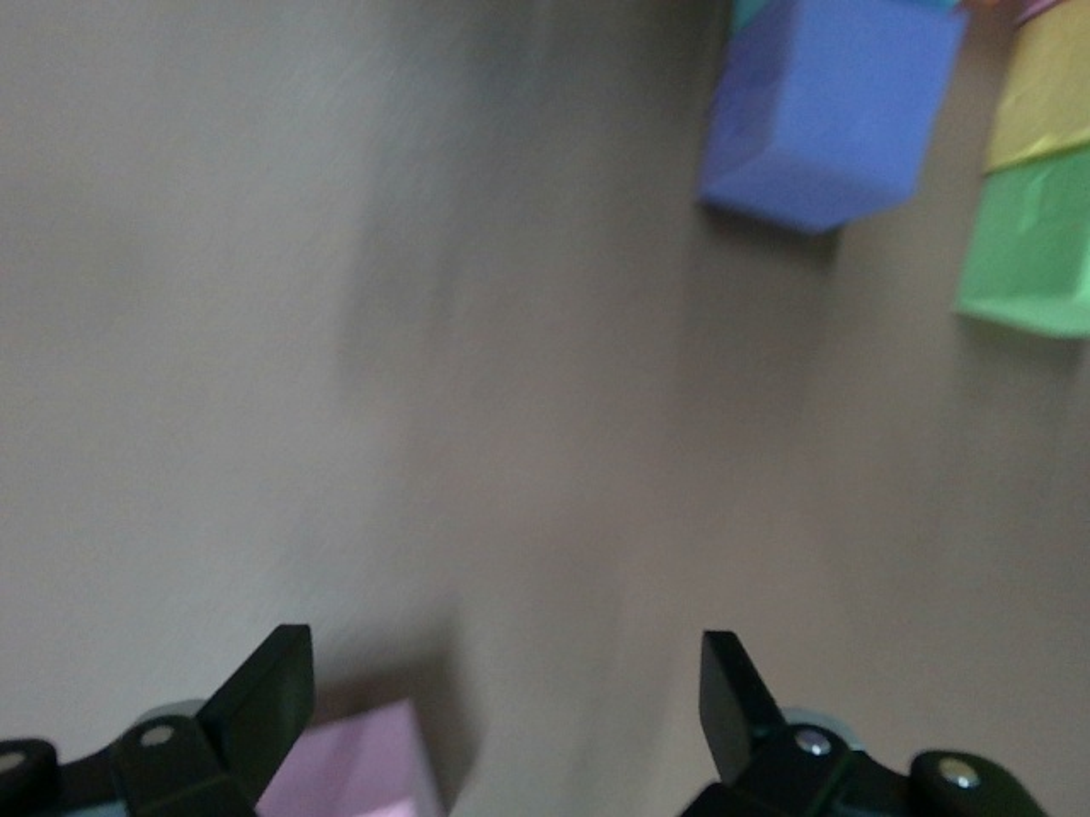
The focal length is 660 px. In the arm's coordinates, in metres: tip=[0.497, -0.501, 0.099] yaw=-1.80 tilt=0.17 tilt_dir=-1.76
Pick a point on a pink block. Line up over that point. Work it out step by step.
Pink block: at (353, 766)
Spot straight below the gripper: (479, 548)
Error right in the picture ≈ -0.050 m
Error up in the picture ≈ -0.068 m
Picture right, in the arm's axes = (cos(yaw), sin(yaw)) = (cos(-1.80), sin(-1.80)) = (-0.227, -0.974)
Picture up, in the arm's axes = (-sin(yaw), cos(yaw)) = (0.974, -0.227)
Move = error right × picture right + error up × picture up = -0.050 × (-0.227, -0.974) + (-0.068) × (0.974, -0.227) = (-0.055, 0.064) m
Goal = tip + move = (0.497, -0.501) + (-0.055, 0.064) = (0.442, -0.437) m
Distance to move = √((-0.055)² + 0.064²) = 0.084 m
Lined up already (within 0.02 m)? 0.084 ≥ 0.02, so no
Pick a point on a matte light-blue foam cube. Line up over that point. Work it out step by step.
Matte light-blue foam cube: at (830, 92)
Spot straight below the gripper: (479, 548)
Error right in the picture ≈ 0.115 m
Error up in the picture ≈ 0.162 m
Picture right, in the arm's axes = (cos(yaw), sin(yaw)) = (cos(-1.80), sin(-1.80)) = (-0.227, -0.974)
Picture up, in the arm's axes = (-sin(yaw), cos(yaw)) = (0.974, -0.227)
Move = error right × picture right + error up × picture up = 0.115 × (-0.227, -0.974) + 0.162 × (0.974, -0.227) = (0.132, -0.149) m
Goal = tip + move = (0.497, -0.501) + (0.132, -0.149) = (0.629, -0.650) m
Distance to move = √(0.132² + (-0.149)²) = 0.199 m
Lined up already (within 0.02 m)? 0.199 ≥ 0.02, so no
